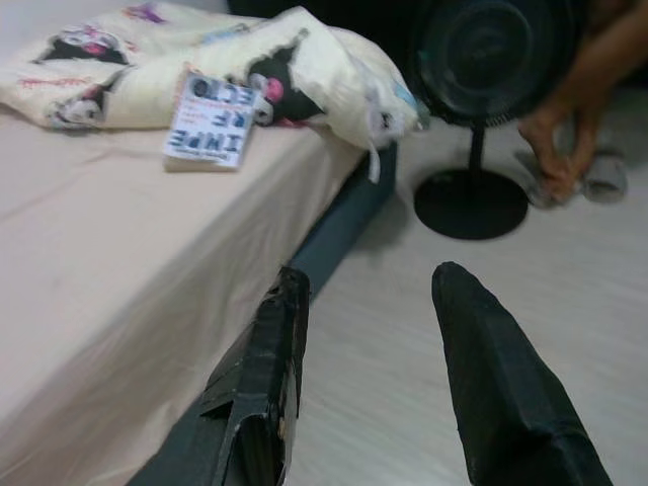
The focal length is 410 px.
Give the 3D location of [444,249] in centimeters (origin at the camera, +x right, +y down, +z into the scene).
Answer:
(31.5, 2.5, 112.3)

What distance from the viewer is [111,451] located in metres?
0.589

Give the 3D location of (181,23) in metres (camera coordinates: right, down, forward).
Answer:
(-0.427, -0.628, 1.195)

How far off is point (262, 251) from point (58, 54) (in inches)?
31.17

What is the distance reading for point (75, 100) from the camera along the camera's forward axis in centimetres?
85.1

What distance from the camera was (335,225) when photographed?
1.012m

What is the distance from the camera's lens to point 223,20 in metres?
1.187

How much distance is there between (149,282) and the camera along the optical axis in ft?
1.959

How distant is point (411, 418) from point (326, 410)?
172 mm

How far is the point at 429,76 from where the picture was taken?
0.974 meters

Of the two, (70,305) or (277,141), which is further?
(277,141)

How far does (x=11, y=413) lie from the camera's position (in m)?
0.481

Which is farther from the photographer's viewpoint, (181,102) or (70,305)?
(181,102)

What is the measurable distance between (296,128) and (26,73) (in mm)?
692

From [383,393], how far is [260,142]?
566 mm

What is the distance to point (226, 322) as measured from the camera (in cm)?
72.8

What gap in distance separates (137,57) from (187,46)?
0.435 feet

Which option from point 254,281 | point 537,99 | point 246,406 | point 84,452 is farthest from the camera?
point 537,99

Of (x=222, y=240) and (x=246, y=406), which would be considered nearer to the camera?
(x=246, y=406)

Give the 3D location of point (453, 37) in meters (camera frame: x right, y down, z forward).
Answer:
(0.282, -0.459, 0.935)

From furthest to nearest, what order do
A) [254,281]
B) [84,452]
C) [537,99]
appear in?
[537,99], [254,281], [84,452]

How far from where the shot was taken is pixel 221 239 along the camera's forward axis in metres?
0.678

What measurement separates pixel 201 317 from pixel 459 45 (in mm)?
807
